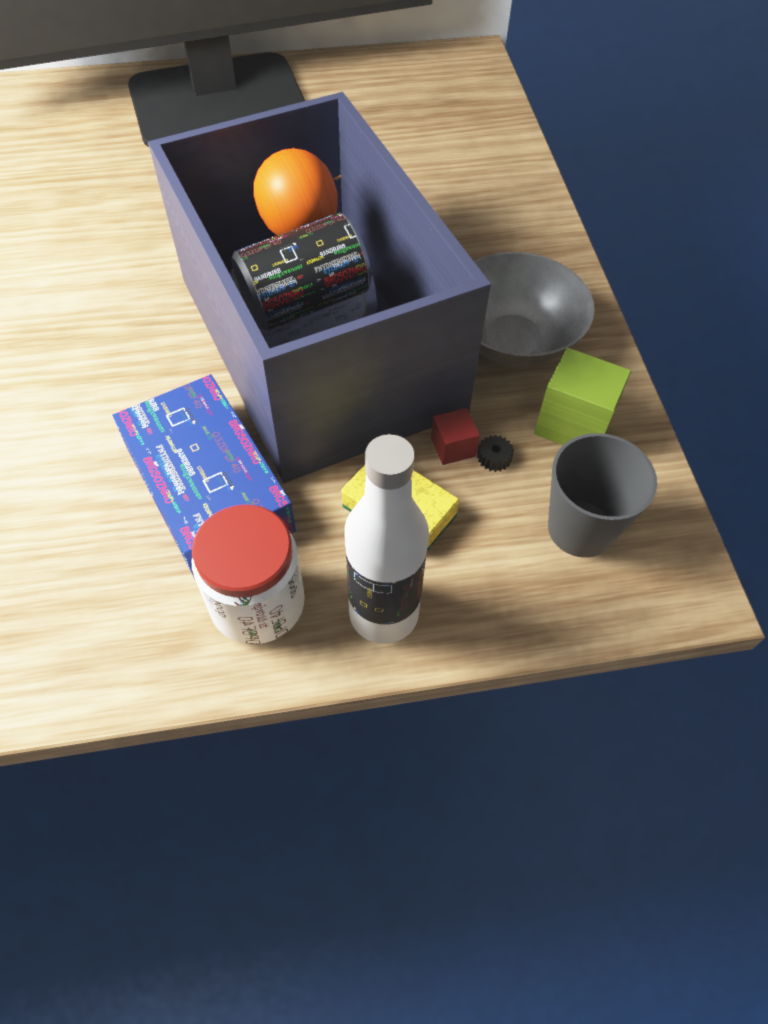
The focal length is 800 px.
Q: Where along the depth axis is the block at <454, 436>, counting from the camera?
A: 745 mm
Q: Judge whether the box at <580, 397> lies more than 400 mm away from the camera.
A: Yes
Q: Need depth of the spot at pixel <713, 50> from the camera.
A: 2604 mm
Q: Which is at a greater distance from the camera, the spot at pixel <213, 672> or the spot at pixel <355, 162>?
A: The spot at pixel <355, 162>
